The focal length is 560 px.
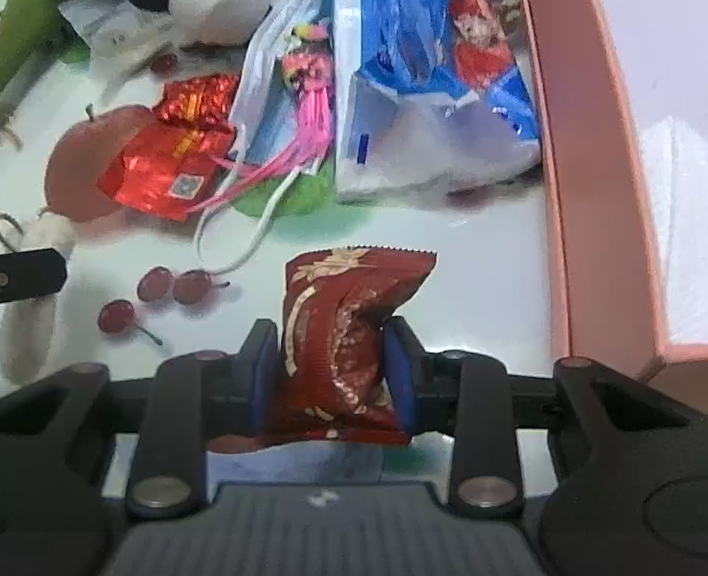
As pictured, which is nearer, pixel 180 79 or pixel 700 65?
pixel 700 65

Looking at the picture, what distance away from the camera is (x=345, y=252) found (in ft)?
0.499

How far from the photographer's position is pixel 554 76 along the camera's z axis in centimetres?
20.5

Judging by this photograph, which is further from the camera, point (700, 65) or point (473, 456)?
point (700, 65)

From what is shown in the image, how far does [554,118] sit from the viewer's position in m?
0.211

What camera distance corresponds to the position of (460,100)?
0.221 m

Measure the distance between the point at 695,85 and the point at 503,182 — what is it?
13.0 centimetres

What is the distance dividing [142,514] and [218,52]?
0.327 meters

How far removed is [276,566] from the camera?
50 millimetres

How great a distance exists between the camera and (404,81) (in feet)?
0.715

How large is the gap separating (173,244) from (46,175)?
11.9 cm

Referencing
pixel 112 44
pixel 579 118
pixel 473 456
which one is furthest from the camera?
pixel 112 44

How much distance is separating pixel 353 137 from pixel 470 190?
0.197 ft

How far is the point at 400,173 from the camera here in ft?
0.820

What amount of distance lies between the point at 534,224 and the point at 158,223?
188 mm

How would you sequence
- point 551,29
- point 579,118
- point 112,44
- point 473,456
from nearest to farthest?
point 473,456
point 579,118
point 551,29
point 112,44

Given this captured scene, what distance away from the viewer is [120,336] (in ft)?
0.836

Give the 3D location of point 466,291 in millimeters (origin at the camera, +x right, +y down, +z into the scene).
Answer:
(48, 2, 236)

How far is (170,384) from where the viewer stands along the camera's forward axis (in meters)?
0.085

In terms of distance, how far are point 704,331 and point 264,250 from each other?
203mm

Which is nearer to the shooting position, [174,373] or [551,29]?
[174,373]

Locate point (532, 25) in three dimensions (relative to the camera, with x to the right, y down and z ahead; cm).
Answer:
(9.1, -12.8, 24.6)

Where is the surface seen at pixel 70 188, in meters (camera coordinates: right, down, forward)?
(-0.171, -0.055, 0.301)
